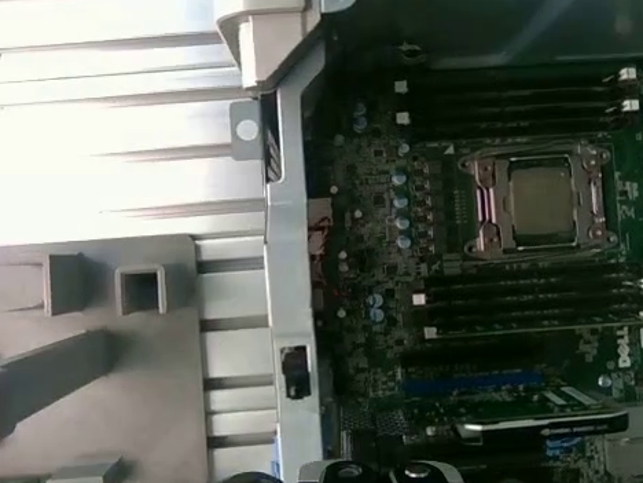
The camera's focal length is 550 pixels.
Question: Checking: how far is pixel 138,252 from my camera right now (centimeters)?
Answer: 37.1 centimeters

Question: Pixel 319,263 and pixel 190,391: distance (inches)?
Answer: 5.0 inches

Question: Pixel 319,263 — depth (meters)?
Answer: 0.343 meters

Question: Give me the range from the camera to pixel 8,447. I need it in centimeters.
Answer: 36.9 centimeters

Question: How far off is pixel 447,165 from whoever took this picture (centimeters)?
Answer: 35.6 centimeters

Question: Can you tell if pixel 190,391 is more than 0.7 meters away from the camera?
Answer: no

